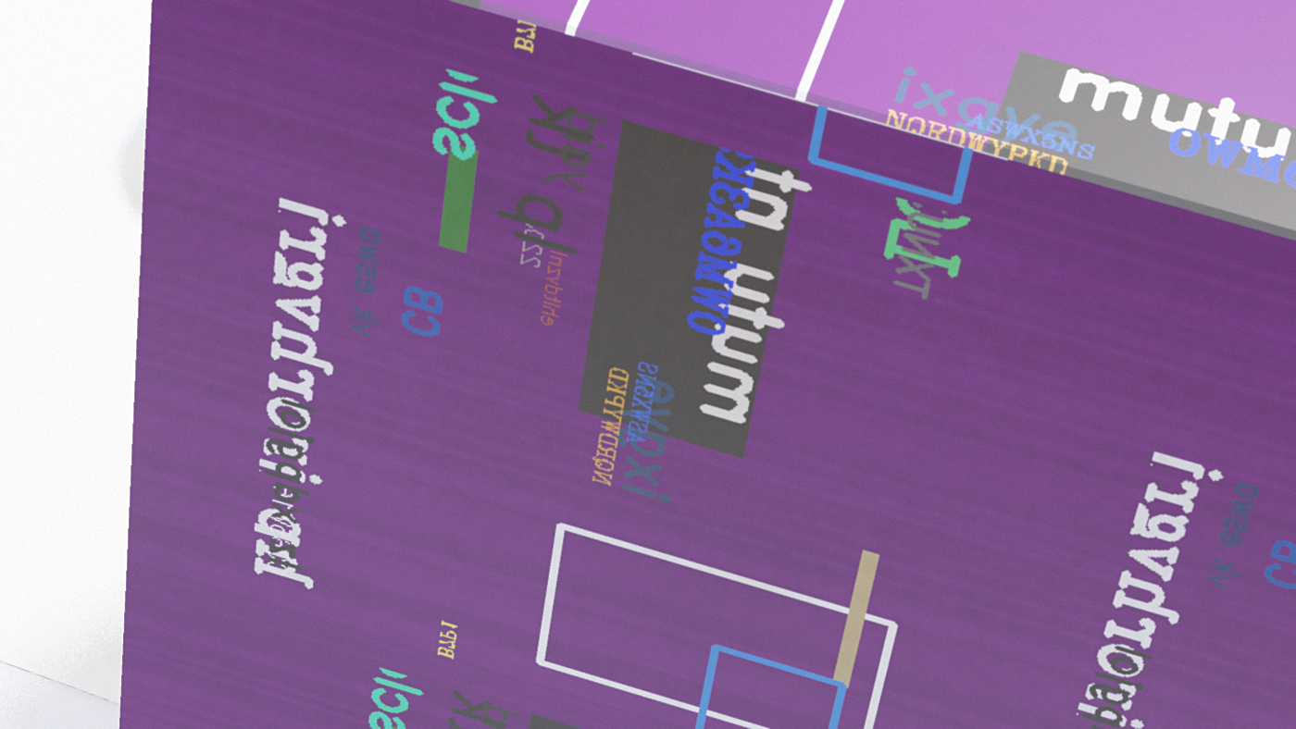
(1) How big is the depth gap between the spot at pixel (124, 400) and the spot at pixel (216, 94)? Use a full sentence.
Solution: Behind the spot at pixel (216, 94), at a greater camera distance, sits the spot at pixel (124, 400), by 342mm.
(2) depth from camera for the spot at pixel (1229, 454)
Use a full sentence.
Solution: Measured from the camera, the spot at pixel (1229, 454) is 540mm away.
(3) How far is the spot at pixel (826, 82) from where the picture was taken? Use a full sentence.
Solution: Along the camera's viewing axis, the spot at pixel (826, 82) is 521mm out.
